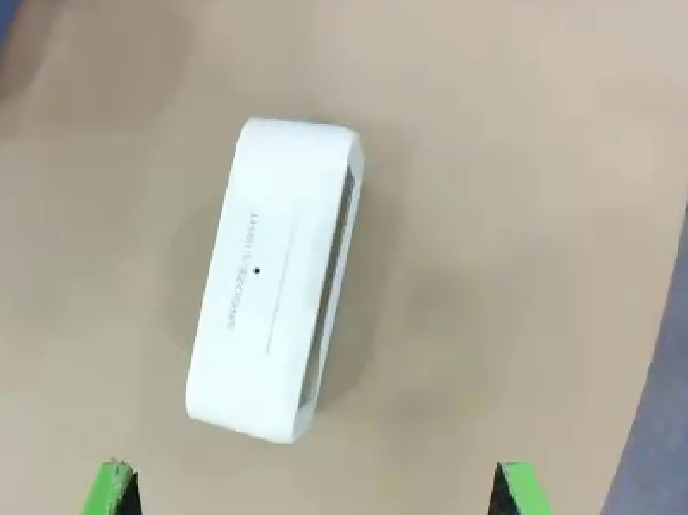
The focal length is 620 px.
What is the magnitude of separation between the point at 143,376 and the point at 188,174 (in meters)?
0.113

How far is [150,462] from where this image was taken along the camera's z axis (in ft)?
1.035

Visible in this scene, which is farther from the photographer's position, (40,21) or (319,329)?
(40,21)

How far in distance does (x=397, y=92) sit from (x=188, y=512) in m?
0.254

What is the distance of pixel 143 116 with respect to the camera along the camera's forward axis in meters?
0.338

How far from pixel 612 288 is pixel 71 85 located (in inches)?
13.00

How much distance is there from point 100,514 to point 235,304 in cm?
14.5

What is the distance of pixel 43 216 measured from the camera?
335 millimetres

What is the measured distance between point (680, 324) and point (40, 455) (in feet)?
3.777

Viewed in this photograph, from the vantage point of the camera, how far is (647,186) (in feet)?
1.041

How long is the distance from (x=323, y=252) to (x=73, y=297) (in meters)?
0.165

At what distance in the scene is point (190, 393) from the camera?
0.809ft

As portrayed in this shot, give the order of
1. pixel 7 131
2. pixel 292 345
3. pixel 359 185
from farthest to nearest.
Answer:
pixel 7 131 → pixel 359 185 → pixel 292 345

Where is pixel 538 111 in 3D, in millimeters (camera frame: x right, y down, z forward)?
(106, -81, 325)

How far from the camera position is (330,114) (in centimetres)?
33.1

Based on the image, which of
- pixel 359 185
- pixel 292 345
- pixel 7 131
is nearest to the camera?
pixel 292 345

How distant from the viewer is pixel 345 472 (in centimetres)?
30.9

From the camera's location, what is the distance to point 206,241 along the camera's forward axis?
0.327 metres

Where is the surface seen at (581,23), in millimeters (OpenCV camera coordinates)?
(139, -137, 330)

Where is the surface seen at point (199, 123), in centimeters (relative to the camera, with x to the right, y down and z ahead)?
(-7.9, -7.6, 33.6)

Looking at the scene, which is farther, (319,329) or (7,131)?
(7,131)

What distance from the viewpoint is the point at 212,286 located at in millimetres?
251

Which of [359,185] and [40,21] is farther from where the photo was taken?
[40,21]
